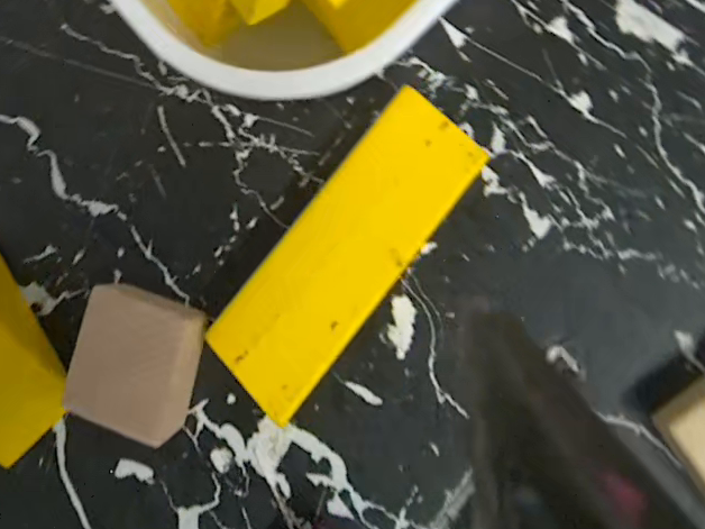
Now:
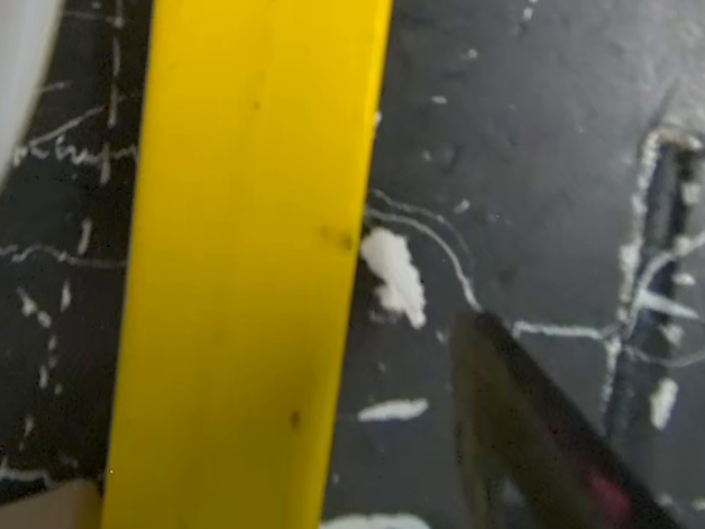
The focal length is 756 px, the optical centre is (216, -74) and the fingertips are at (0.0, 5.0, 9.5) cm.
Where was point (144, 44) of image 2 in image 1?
[357, 138]
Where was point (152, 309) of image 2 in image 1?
[301, 235]
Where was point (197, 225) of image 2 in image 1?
[339, 214]
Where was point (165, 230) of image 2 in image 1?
[324, 208]
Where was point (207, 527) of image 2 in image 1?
[266, 347]
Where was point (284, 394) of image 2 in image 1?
[334, 311]
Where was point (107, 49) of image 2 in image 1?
[336, 134]
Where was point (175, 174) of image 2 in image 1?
[343, 189]
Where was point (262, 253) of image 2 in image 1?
[359, 246]
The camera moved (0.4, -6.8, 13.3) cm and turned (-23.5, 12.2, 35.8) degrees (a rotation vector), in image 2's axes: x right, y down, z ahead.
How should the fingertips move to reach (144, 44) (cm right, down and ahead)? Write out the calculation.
Same point in image 1: (357, 138)
Lens distortion: small
With the camera's turn undone = (357, 138) rotated by (23.5, -12.2, -35.8) degrees = (202, -230)
Disparity in y = -230 - 44 = -274 px
Pixels from centre = -230 - (-74) = -156 px
Depth = (focal length * move down - pixels from centre * move ahead) / disparity = (756 * (-6.8) - (-156) * 13.3) / (-274) = (-5140.8 - (-2074.8)) / (-274) = -3066 / (-274) = 11.2 cm
Right of the camera ~ -1.1 cm
Down from the camera ~ 1.6 cm
From the fingertips = (right, down, depth) - fingertips = (-1.1, 1.6, 11.2) - (0.0, 5.0, 9.5) = (-1.1, -3.4, 1.7) cm
Between the fingers? no
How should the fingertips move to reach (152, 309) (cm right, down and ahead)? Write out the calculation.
Same point in image 1: (301, 235)
Lens distortion: small
With the camera's turn undone = (301, 235) rotated by (23.5, -12.2, -35.8) degrees = (208, -126)
Disparity in y = -126 - 309 = -435 px
Pixels from centre = -126 - (-74) = -52 px
Depth = (focal length * move down - pixels from centre * move ahead) / disparity = (756 * (-6.8) - (-52) * 13.3) / (-435) = (-5140.8 - (-691.6)) / (-435) = -4449.2 / (-435) = 10.2 cm
Right of the camera ~ -0.9 cm
Down from the camera ~ 4.8 cm
From the fingertips = (right, down, depth) - fingertips = (-0.9, 4.8, 10.2) - (0.0, 5.0, 9.5) = (-0.9, -0.2, 0.7) cm
Between the fingers? maybe
